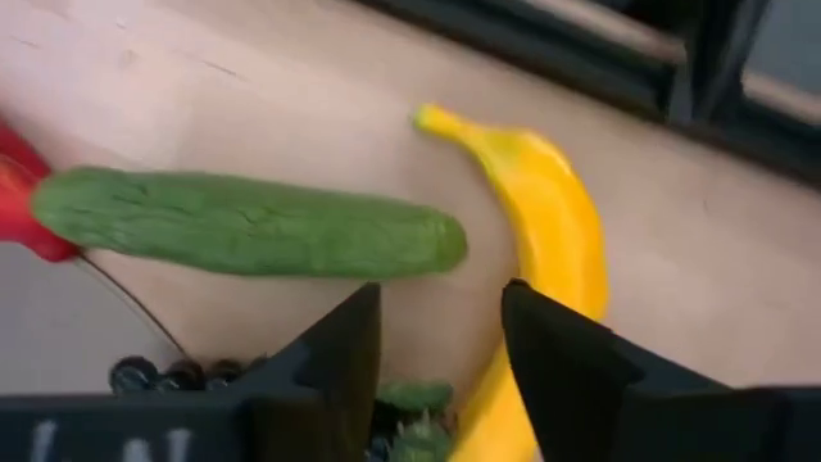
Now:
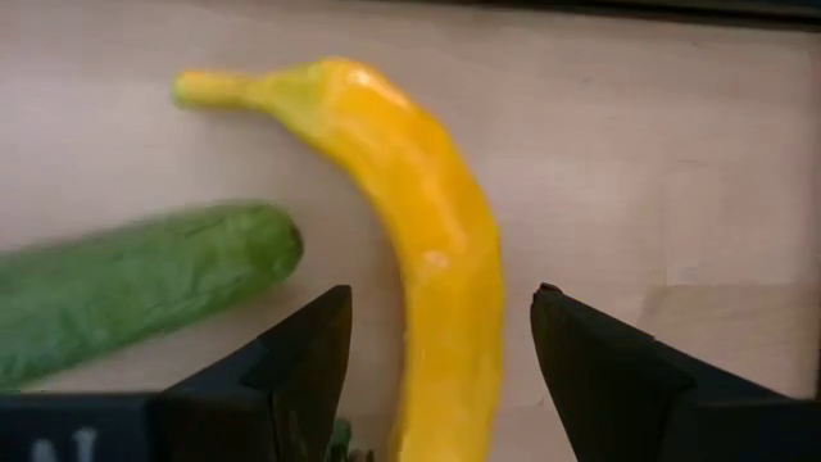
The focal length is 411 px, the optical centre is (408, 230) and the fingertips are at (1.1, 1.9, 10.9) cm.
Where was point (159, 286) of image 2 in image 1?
[371, 248]
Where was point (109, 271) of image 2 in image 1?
[344, 225]
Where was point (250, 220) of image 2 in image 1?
[445, 228]
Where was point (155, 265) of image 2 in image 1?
[374, 232]
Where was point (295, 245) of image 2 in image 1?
[462, 253]
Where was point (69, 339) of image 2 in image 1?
[299, 257]
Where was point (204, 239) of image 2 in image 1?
[412, 228]
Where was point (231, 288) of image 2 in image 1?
[416, 266]
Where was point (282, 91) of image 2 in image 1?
[491, 144]
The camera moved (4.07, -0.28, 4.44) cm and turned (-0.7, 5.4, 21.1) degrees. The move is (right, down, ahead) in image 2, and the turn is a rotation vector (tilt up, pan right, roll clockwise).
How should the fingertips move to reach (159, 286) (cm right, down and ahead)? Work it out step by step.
Match in image 1: (371, 248)
Lens distortion: small
Without the rotation = (371, 248) rotated by (0.7, -5.4, -21.1) degrees = (341, 263)
Shift in x = 341 - 159 = 182 px
Pixels from centre = 341 - 408 = -67 px
Depth = (focal length * move right - pixels from centre * move ahead) / shift = (411 * 4.07 - (-67) * 4.44) / 182 = (1672.77 - (-297.48)) / 182 = 1970.25 / 182 = 10.8 cm
Right of the camera = (x - centre x) * depth / focal length = (159 - 408) * 10.8 / 411 = -6.5 cm
Down from the camera = (y - centre y) * depth / focal length = (286 - 230) * 10.8 / 411 = 1.5 cm
Offset = (right, down, depth) - fingertips = (-6.5, 1.5, 10.8) - (1.1, 1.9, 10.9) = (-7.6, -0.4, -0.1) cm
Between the fingers? no
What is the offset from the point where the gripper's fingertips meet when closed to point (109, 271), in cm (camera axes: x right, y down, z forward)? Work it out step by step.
Match in image 1: (344, 225)
Lens distortion: small
Without the rotation = (344, 225) rotated by (0.7, -5.4, -21.1) degrees = (306, 251)
Shift in x = 306 - 109 = 197 px
Pixels from centre = 306 - 408 = -102 px
Depth = (focal length * move right - pixels from centre * move ahead) / shift = (411 * 4.07 - (-102) * 4.44) / 197 = (1672.77 - (-452.88)) / 197 = 2125.65 / 197 = 10.8 cm
Right of the camera = (x - centre x) * depth / focal length = (109 - 408) * 10.8 / 411 = -7.9 cm
Down from the camera = (y - centre y) * depth / focal length = (271 - 230) * 10.8 / 411 = 1.1 cm
Offset = (right, down, depth) - fingertips = (-7.9, 1.1, 10.8) - (1.1, 1.9, 10.9) = (-9.0, -0.8, -0.1) cm
Between the fingers? no
